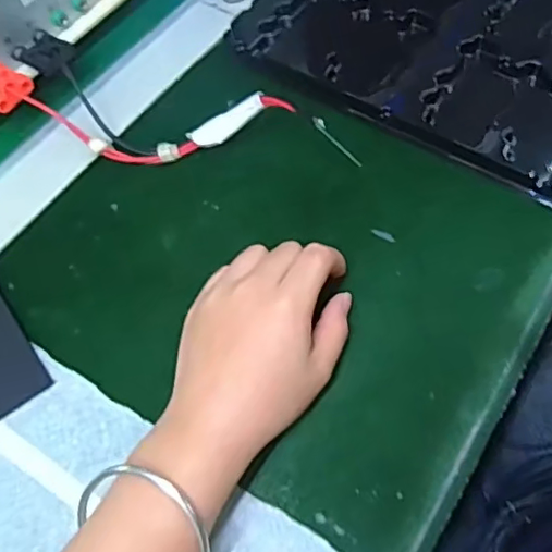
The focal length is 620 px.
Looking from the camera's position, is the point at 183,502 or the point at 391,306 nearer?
the point at 183,502

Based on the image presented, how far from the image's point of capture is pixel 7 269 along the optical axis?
0.408 metres

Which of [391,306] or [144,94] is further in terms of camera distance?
[144,94]

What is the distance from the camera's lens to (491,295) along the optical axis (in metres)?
0.350

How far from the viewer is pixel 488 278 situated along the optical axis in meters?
0.356

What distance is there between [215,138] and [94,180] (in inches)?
3.31

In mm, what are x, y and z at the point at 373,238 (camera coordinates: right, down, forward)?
(61, -23, 380)

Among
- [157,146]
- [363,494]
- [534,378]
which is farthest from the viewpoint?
[534,378]

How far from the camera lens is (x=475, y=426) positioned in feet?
1.048

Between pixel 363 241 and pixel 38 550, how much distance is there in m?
0.230

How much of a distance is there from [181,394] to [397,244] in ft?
0.504

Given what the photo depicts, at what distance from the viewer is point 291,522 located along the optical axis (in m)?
0.313

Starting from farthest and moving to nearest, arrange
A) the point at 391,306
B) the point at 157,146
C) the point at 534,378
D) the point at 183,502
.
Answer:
the point at 534,378 > the point at 157,146 > the point at 391,306 > the point at 183,502

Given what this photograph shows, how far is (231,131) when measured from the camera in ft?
1.361

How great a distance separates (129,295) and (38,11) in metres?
0.214

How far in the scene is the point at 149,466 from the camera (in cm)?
29.6

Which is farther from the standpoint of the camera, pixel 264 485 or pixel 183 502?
pixel 264 485

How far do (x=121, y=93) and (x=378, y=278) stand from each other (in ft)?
0.760

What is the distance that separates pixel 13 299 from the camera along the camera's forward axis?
395mm

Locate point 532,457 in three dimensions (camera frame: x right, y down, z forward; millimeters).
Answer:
(232, 164, 540)

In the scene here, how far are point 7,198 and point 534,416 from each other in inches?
18.30

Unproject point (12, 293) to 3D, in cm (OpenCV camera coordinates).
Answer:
(-15.1, 0.9, 39.8)

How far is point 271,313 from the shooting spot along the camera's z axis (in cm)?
31.1
